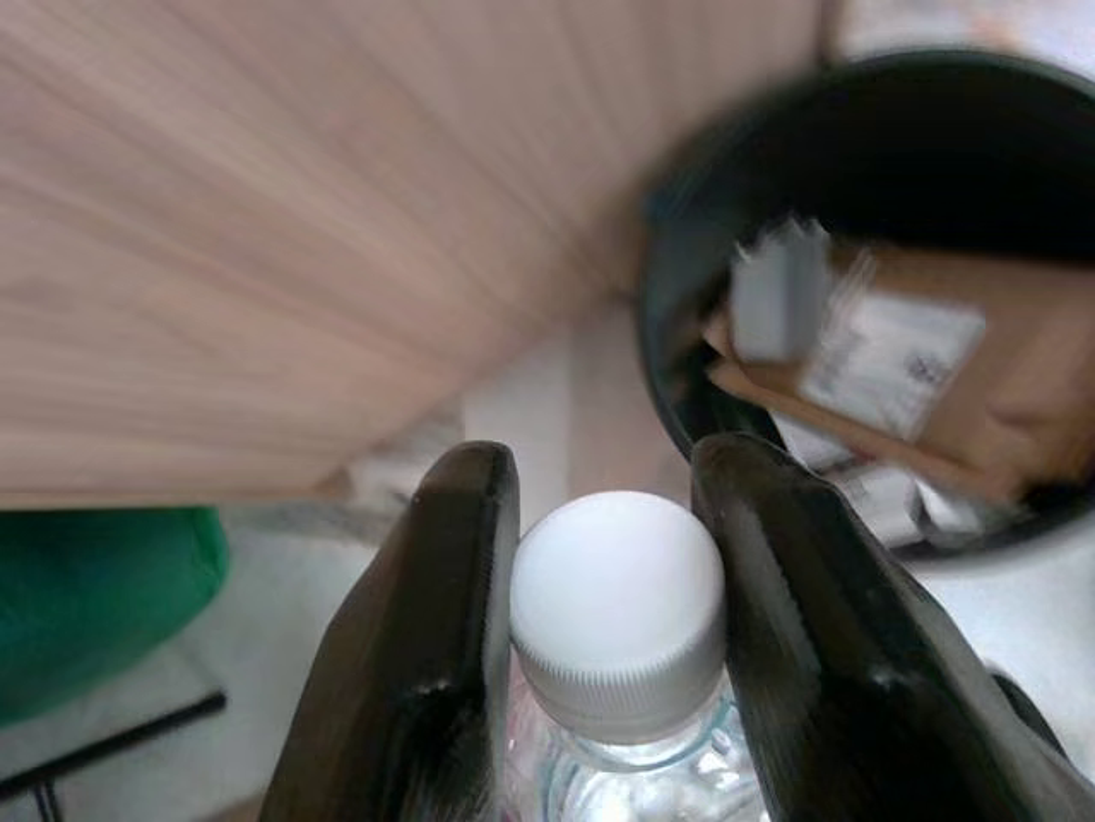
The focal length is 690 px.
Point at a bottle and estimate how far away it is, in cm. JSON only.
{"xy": [625, 728], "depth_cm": 8.2}
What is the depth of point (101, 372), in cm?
31.1
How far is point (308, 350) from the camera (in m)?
0.395
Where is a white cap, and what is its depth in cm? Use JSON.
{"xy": [618, 624], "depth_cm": 7.9}
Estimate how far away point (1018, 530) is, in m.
0.343
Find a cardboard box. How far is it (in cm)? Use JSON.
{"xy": [1010, 427], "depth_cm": 37.3}
